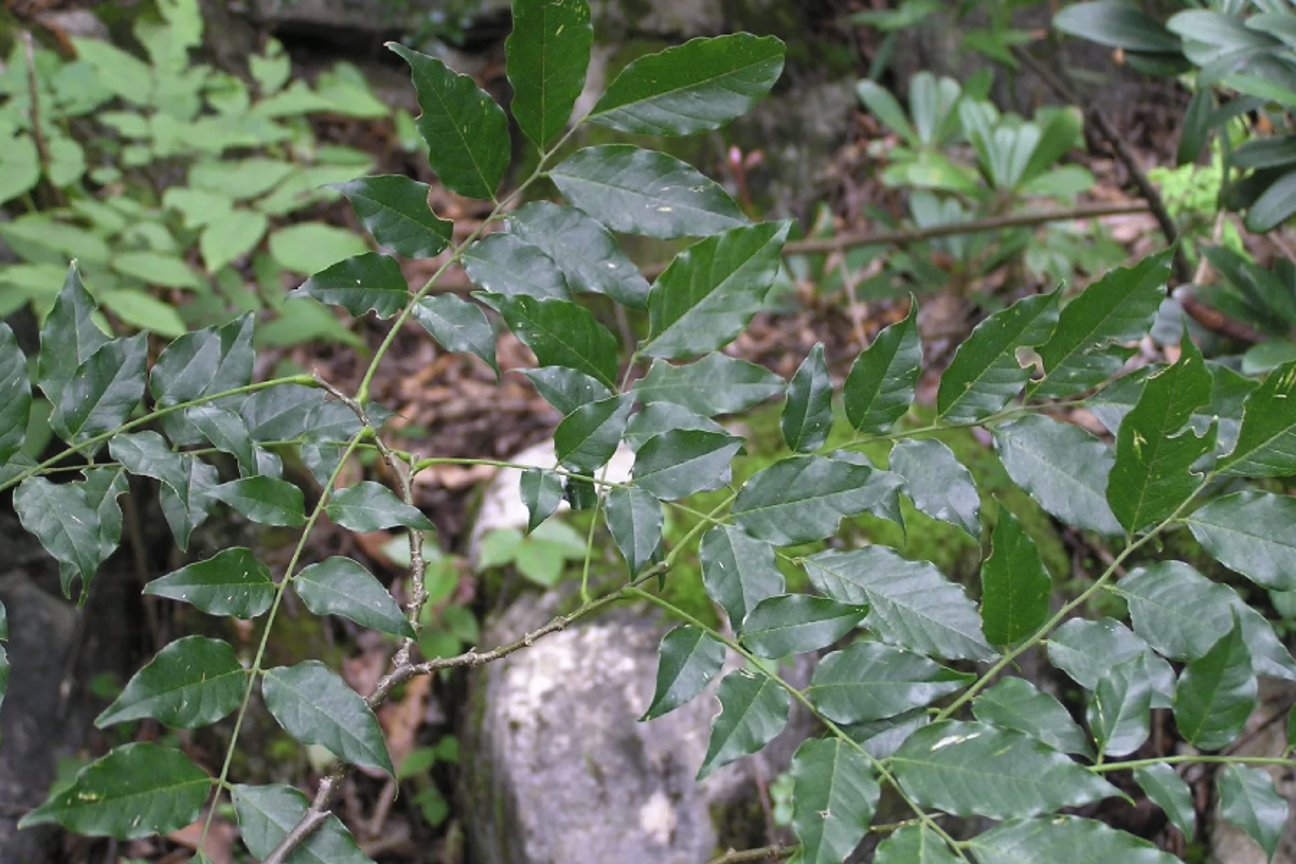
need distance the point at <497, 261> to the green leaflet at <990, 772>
Around 231mm
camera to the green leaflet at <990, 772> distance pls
Around 358mm
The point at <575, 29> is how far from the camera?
Around 404mm
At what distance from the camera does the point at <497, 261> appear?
Around 436mm
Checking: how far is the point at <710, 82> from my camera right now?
Around 418mm
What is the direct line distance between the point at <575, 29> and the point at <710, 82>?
Around 49mm
